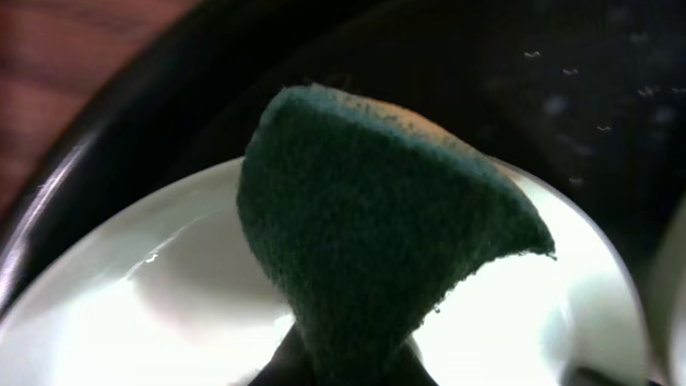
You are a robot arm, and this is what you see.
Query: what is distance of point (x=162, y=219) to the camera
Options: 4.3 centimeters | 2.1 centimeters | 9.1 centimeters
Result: 9.1 centimeters
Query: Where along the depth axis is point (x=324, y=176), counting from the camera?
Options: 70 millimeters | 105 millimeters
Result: 70 millimeters
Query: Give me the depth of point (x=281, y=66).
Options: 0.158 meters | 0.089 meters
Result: 0.089 meters
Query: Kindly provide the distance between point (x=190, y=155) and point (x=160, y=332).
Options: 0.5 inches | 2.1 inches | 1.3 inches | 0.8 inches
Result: 2.1 inches
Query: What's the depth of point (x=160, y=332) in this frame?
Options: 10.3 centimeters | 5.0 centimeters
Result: 10.3 centimeters
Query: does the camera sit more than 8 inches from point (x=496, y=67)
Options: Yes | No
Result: No
